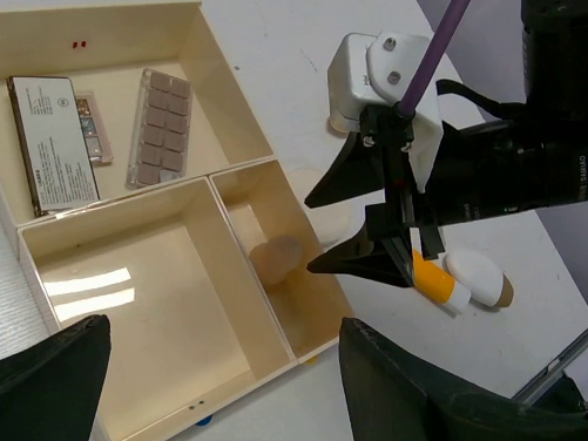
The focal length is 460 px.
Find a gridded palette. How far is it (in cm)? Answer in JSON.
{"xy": [162, 124], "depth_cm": 43.7}
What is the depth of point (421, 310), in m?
0.53
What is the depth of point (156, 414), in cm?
37.1
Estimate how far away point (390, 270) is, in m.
0.32
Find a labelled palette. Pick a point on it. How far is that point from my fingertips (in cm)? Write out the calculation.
Where the fingertips would meet: pixel (222, 326), depth ~ 14.9 cm
Labelled palette: pixel (51, 142), depth ~ 37.4 cm
Ahead = object depth - fingertip depth = 37.4 - 14.9 = 22.5 cm
Right of the fingertips ~ -14.8 cm
Down from the fingertips ~ -12.5 cm
Distance = sqrt(ahead**2 + right**2 + down**2) = sqrt(22.5**2 + (-14.8)**2 + (-12.5)**2) = 29.7 cm
